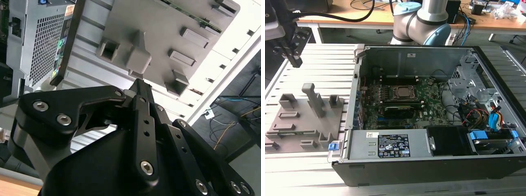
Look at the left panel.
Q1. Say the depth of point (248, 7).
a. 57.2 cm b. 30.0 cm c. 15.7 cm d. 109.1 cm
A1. b.

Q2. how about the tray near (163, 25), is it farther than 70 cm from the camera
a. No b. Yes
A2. a.

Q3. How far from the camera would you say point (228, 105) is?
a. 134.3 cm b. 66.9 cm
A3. a.

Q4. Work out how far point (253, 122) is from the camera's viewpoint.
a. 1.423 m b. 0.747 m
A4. a.

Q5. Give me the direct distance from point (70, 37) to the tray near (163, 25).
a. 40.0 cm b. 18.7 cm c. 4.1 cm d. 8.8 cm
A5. b.

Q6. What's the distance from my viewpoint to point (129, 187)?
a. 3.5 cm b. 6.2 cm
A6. b.

